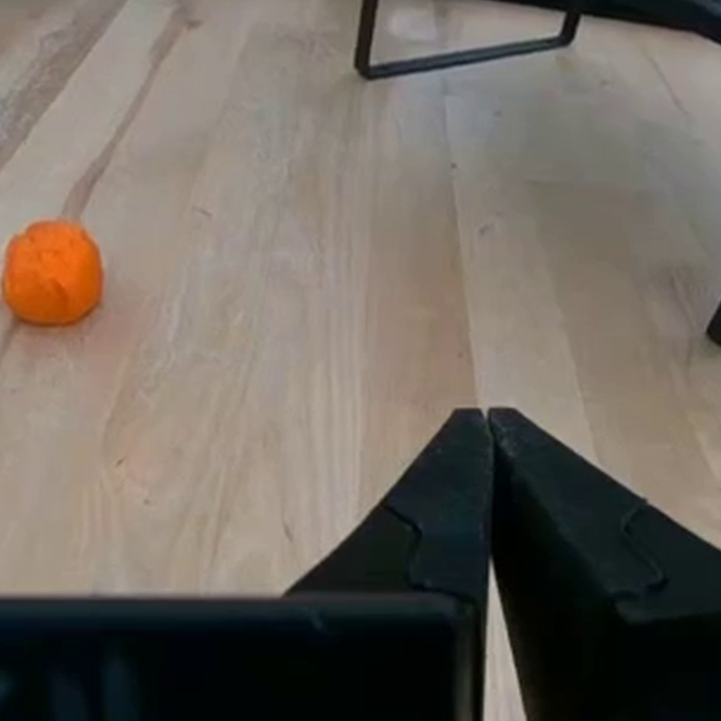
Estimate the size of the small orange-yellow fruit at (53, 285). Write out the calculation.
True size ≈ 4.1 cm
Opposite edges: (53, 221), (53, 323)
Size in the image = 323 - 221 = 102 px
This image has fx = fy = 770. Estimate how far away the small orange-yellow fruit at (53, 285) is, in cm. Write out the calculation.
Distance = focal length * true size / size in the image = 770 * 4.1 / 102 = 31.0 cm
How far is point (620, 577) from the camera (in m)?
0.060
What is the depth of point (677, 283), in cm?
40.3
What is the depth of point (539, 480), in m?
0.080
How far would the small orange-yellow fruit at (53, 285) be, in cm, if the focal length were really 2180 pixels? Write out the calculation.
Distance = focal length * true size / size in the image = 2180 * 4.1 / 102 = 87.6 cm
